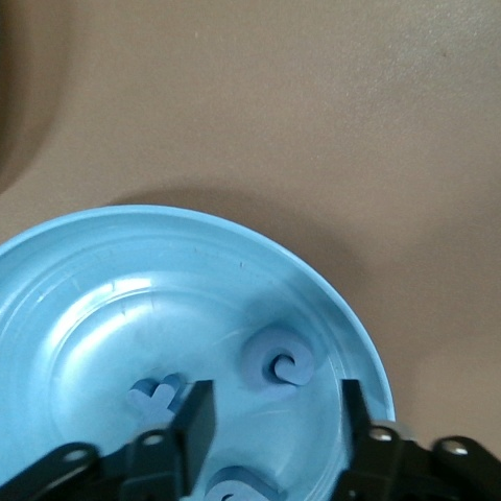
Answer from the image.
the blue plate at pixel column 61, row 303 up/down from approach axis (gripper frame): 3.6 cm up
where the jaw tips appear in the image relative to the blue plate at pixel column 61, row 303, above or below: below
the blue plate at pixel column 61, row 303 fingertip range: 10.3 cm
